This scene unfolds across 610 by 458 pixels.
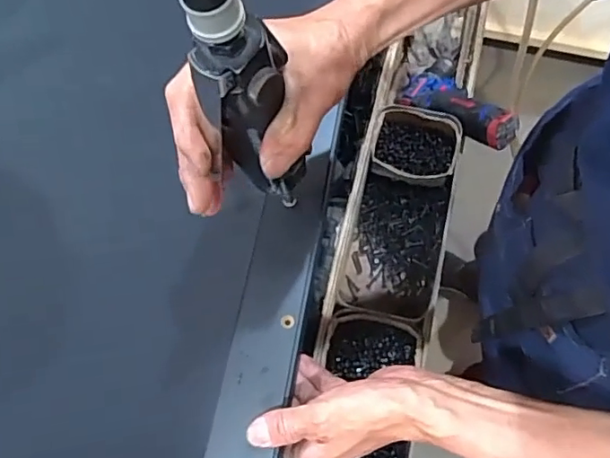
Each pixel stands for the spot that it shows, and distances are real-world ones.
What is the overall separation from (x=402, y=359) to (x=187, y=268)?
32.0 centimetres

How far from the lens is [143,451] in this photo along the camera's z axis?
19.77 inches

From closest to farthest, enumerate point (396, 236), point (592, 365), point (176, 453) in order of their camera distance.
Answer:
point (592, 365) < point (176, 453) < point (396, 236)

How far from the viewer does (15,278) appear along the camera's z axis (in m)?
0.542

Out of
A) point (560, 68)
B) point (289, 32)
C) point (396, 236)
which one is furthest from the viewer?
point (560, 68)

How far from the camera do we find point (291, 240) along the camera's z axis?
49.7 cm

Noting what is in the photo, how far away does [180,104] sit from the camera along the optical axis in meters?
0.313

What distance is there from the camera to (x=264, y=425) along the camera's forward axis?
42.8cm

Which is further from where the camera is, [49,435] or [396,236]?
[396,236]

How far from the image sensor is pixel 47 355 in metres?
0.536

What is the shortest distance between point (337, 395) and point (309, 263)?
0.130 metres

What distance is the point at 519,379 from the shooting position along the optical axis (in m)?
0.596

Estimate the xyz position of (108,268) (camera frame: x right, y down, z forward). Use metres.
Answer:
(-0.199, 0.039, 0.564)

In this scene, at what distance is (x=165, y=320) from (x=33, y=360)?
0.126 metres

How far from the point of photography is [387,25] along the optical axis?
363mm

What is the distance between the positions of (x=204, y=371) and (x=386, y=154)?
0.450 m

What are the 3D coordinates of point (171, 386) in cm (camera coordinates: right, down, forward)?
(-12.7, 15.0, 53.3)

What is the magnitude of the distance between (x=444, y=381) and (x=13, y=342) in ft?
1.309

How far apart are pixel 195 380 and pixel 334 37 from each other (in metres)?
0.353

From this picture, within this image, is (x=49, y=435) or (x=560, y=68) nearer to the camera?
(x=49, y=435)

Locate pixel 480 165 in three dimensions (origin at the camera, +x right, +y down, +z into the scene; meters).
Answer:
(0.405, -0.146, 1.282)

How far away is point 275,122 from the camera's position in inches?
12.21

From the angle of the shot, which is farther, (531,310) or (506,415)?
(531,310)
